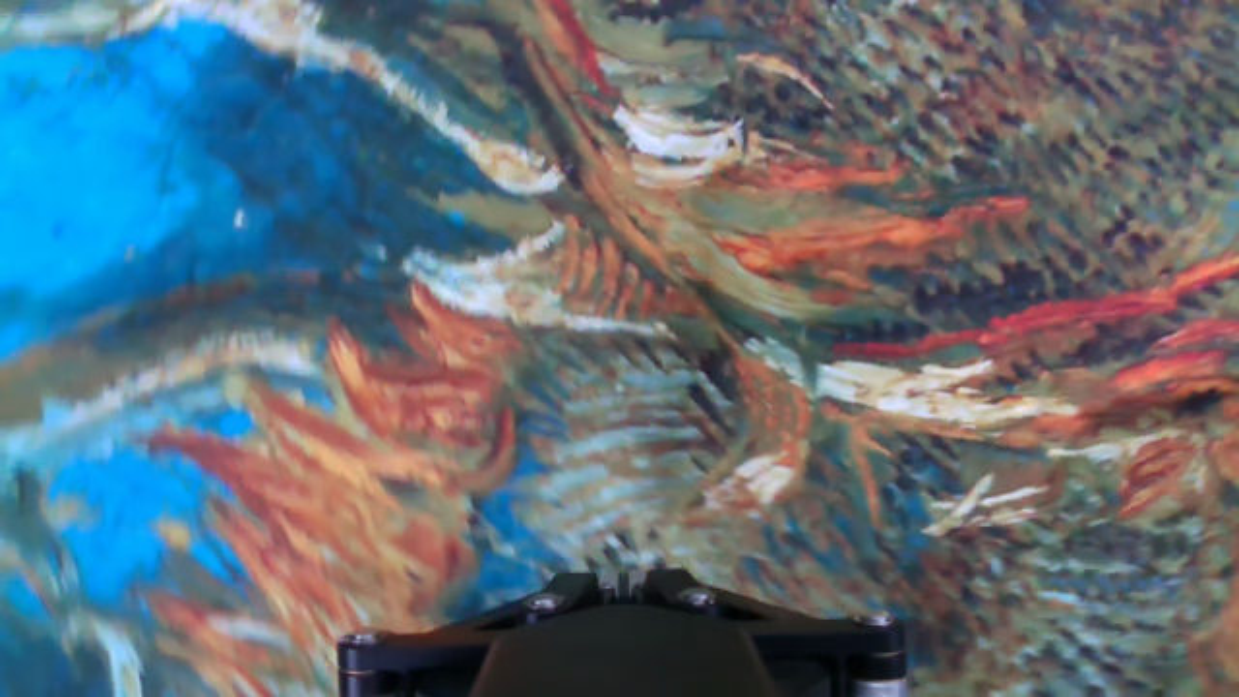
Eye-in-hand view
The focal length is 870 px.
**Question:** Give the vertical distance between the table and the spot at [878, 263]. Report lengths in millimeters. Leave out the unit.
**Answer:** 0

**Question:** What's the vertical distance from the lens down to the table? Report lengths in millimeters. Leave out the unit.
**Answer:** 296

